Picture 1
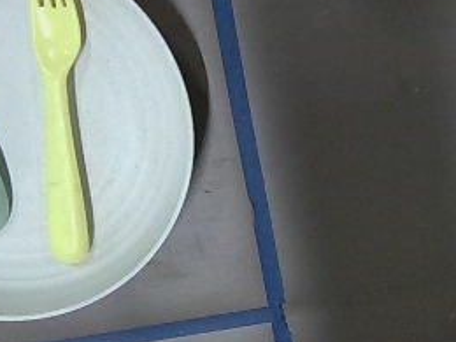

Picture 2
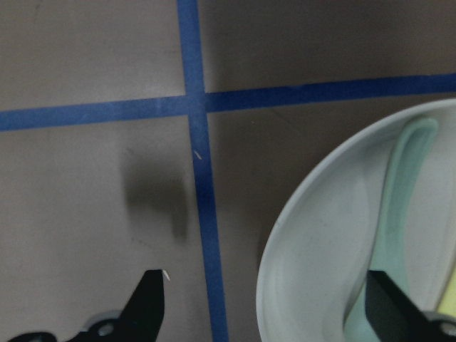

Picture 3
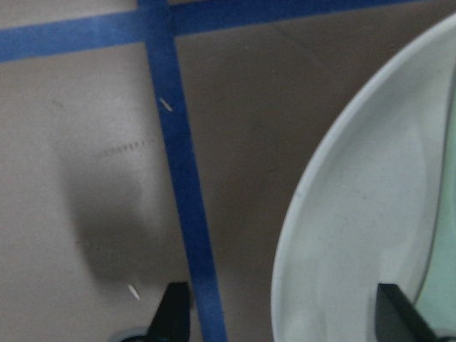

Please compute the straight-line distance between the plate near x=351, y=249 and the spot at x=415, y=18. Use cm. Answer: 9.8 centimetres
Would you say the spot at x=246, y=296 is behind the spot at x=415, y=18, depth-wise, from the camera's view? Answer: Yes
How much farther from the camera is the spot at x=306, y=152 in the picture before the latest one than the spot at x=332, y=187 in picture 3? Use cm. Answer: 2.6 centimetres
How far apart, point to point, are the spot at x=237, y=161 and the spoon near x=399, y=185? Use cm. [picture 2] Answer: 9.6 centimetres
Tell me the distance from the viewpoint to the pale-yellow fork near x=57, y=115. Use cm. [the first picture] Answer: 43.3 centimetres
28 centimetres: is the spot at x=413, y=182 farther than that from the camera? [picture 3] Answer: No
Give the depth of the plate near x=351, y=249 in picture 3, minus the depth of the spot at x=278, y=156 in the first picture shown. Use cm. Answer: -27.3 centimetres
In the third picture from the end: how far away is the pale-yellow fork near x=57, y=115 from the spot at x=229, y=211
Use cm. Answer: 10.6 centimetres
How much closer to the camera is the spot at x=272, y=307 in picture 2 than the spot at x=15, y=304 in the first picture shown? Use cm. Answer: 26.4 centimetres
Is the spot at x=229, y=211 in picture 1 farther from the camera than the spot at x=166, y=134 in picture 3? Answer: Yes
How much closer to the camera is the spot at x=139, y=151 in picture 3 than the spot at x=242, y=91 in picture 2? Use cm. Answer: 2.6 centimetres
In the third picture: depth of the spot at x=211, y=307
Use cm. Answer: 17.6 centimetres
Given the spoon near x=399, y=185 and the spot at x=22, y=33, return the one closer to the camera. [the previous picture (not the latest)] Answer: The spot at x=22, y=33
